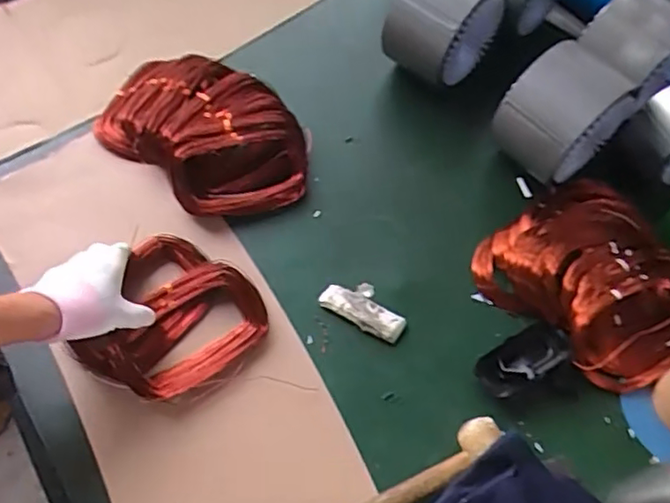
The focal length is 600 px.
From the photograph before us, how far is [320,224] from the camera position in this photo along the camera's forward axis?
79.7 centimetres

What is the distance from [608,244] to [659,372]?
16.1 centimetres

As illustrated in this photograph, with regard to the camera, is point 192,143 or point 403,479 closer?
point 403,479

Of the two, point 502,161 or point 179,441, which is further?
point 502,161

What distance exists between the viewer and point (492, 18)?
2.814 feet

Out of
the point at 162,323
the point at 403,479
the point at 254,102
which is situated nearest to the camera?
the point at 403,479

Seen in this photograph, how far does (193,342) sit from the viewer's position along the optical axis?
708mm

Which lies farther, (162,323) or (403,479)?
(162,323)

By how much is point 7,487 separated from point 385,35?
1135 millimetres

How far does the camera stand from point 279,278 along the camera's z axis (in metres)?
0.748

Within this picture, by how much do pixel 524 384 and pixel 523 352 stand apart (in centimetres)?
3.7

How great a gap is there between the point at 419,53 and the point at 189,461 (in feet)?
2.055

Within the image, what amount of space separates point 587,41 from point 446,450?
552 mm

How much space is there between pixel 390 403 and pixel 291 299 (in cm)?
17.0

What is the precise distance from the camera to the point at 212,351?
702 millimetres

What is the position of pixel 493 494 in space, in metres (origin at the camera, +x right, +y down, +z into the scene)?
(0.152, 0.234, 0.581)

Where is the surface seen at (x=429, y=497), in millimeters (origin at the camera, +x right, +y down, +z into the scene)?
(94, 245, 602)

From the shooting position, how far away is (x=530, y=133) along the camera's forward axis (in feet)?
2.567

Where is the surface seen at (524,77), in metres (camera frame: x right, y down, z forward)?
(0.239, -0.219, 0.760)

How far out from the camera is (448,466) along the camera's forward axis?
0.623 meters

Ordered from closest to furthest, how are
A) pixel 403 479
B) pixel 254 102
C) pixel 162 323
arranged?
pixel 403 479 < pixel 162 323 < pixel 254 102

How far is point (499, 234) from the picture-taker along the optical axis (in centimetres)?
78.7

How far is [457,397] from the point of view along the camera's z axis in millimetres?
674
